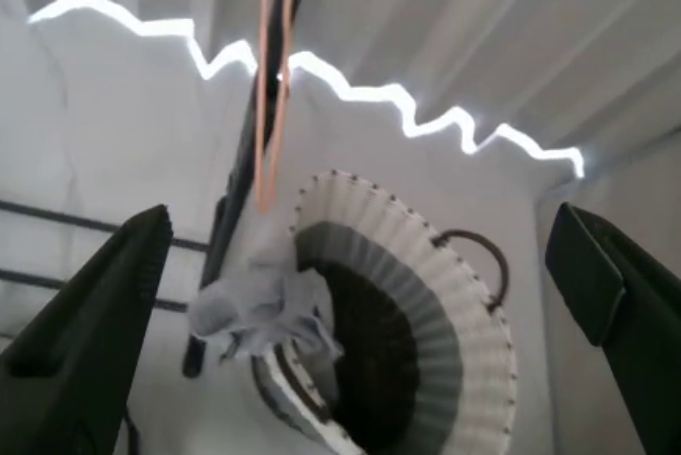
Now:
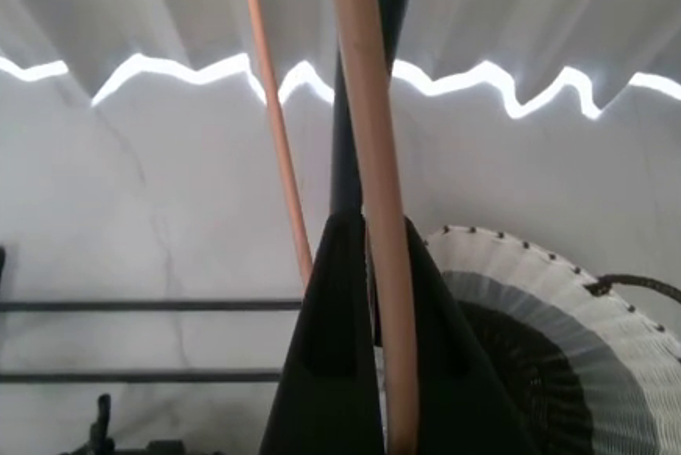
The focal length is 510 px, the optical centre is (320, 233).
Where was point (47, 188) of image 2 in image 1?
out of view
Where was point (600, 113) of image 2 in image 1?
[475, 151]
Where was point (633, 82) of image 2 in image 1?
[501, 131]
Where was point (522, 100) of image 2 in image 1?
[417, 123]
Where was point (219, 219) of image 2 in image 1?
[131, 154]
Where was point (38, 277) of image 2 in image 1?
out of view
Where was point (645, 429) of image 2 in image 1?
[456, 375]
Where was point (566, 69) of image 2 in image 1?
[456, 108]
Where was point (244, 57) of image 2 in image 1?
[190, 22]
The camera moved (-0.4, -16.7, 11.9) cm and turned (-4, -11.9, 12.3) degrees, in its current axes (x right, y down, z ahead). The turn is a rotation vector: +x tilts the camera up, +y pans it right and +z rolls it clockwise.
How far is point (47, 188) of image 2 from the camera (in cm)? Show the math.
In image 1: out of view, so can't triangulate
Estimated depth: about 114.5 cm
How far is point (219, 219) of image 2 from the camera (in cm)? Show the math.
In image 1: (131, 154)
Lens distortion: small
With the camera's turn undone = (131, 154) rotated by (4, 11.9, -12.3) degrees = (227, 152)
Parallax in y = 152 - 219 = -67 px
Pixels from centre = 152 - 233 = -81 px
Depth = (focal length * move down - pixels from centre * move ahead) / parallax = (510 * (-16.7) - (-81) * 11.9) / (-67) = (-8517 - (-963.9)) / (-67) = -7553.1 / (-67) = 112.7 cm
